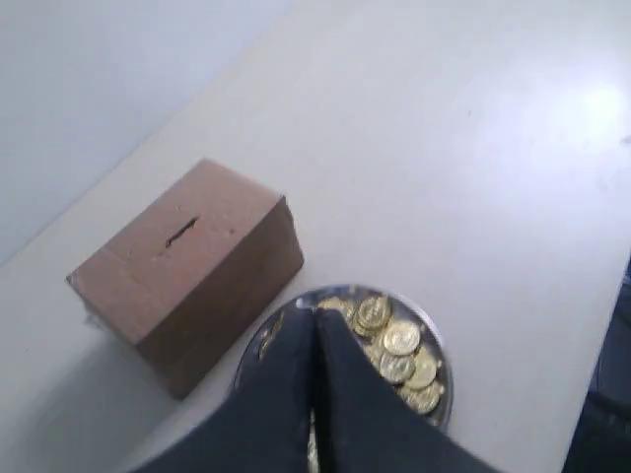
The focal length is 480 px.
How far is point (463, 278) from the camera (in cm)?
50.1
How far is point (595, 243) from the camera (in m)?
0.495
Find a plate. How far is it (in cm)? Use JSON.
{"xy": [444, 368], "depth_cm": 43.5}
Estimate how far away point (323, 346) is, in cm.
9.6
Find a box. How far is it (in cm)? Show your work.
Pixel: (188, 281)
Edges: (124, 338), (275, 193)
Apparent size = √((275 - 124)² + (338 - 193)²) = 209 px
True size ≈ 19.2 cm
Depth = focal length · true size / apparent size = 480 · 19.2 / 209 = 44.1 cm
